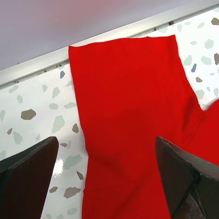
Question: Is the arm lined up on the metal rail near 104,38, give or take 2 centimetres?
Answer: Yes.

Question: In the approach direction, what's the distance between the fingertips and the metal rail near 104,38? Don't use digits.
Answer: Nineteen centimetres.

